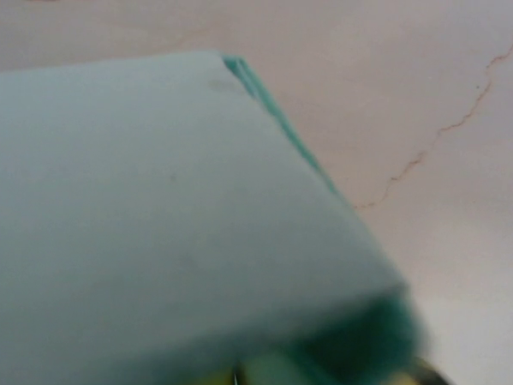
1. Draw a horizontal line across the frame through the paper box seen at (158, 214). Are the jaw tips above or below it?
below
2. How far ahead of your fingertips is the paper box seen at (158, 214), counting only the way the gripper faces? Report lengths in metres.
0.010 meters
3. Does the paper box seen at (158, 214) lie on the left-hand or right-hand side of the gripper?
left
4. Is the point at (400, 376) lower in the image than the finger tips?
yes
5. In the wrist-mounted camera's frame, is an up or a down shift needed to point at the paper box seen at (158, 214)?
up
